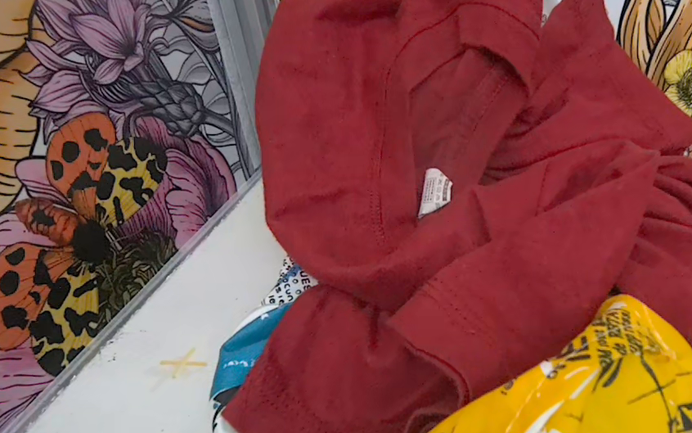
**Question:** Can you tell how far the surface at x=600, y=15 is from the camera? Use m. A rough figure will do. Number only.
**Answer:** 0.34

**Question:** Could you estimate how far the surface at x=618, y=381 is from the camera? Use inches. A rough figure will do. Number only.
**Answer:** 5

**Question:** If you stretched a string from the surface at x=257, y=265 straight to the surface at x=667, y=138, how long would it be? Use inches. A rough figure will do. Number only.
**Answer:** 10

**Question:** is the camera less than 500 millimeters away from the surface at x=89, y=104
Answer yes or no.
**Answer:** Yes

